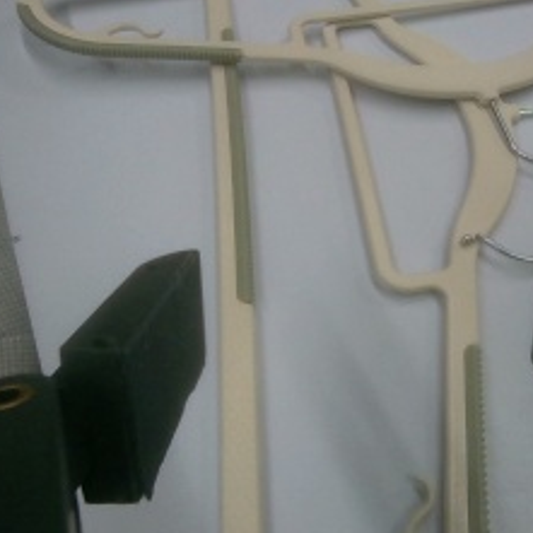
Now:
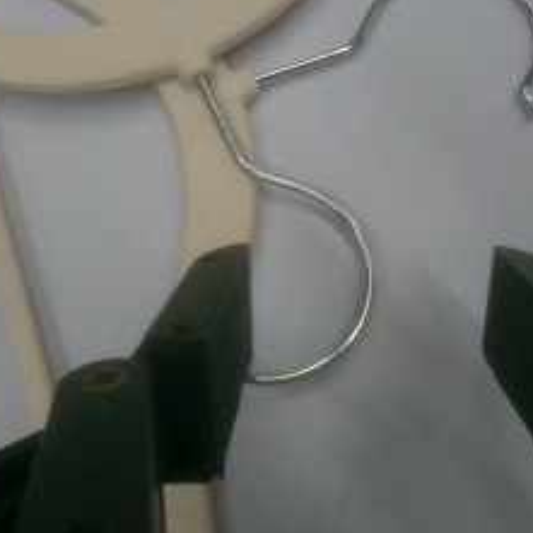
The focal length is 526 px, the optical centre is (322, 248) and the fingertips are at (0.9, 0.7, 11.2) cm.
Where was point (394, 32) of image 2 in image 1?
out of view
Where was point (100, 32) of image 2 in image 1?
[427, 69]
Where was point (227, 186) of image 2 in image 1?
[501, 159]
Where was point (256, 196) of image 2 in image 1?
[516, 169]
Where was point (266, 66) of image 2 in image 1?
[526, 106]
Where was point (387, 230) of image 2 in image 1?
out of view
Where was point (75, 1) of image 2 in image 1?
[410, 53]
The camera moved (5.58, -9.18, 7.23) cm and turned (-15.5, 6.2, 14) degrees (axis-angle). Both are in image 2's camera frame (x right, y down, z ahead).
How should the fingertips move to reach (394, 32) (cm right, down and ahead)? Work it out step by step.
In image 1: out of view, so can't triangulate
Depth: about 14.2 cm
Right of the camera = (x - centre x) * depth / focal length = (394 - 322) * 14.2 / 526 = 1.9 cm
Down from the camera = (y - centre y) * depth / focal length = (32 - 248) * 14.2 / 526 = -5.8 cm
From the fingertips = (right, down, depth) - fingertips = (1.9, -5.8, 14.2) - (0.9, 0.7, 11.2) = (1.0, -6.5, 3.0) cm
Would closing now pinch that exact spot? no
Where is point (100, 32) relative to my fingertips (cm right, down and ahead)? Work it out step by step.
In image 1: (427, 69)
Lens distortion: small
With the camera's turn undone = (427, 69) rotated by (15.5, -6.2, -14) degrees = (309, -123)
Shift in x = 309 - 100 = 209 px
Pixels from centre = 309 - 322 = -13 px
Depth = (focal length * move right - pixels from centre * move ahead) / shift = (526 * 5.58 - (-13) * 7.23) / 209 = (2935.08 - (-93.99)) / 209 = 3029.07 / 209 = 14.5 cm
Right of the camera = (x - centre x) * depth / focal length = (100 - 322) * 14.5 / 526 = -6.1 cm
Down from the camera = (y - centre y) * depth / focal length = (32 - 248) * 14.5 / 526 = -6.0 cm
From the fingertips = (right, down, depth) - fingertips = (-6.1, -6.0, 14.5) - (0.9, 0.7, 11.2) = (-7.0, -6.7, 3.3) cm
Would closing now pinch that exact spot? no
